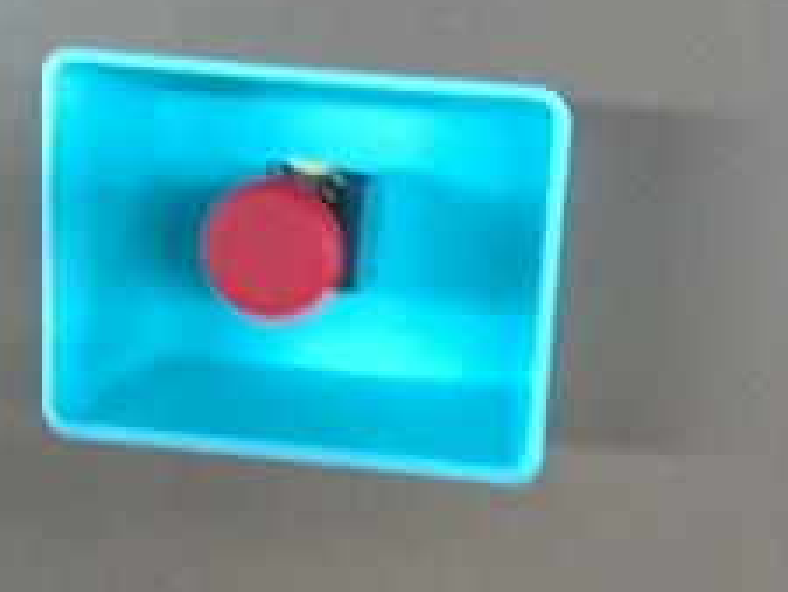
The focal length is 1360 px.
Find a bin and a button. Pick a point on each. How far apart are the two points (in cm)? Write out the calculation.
Bin: pixel (299, 432), depth ≈ 39.6 cm
Button: pixel (271, 246), depth ≈ 36.1 cm
Offset across the image ≈ 5.0 cm
Depth offset = 39.6 − 36.1 = 3.5 cm
Distance = √(offset across the image² + depth offset²) = √(5.0² + 3.5²) = 6.1 cm
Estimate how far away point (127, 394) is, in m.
0.414
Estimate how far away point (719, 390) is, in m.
0.437
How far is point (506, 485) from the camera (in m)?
0.451
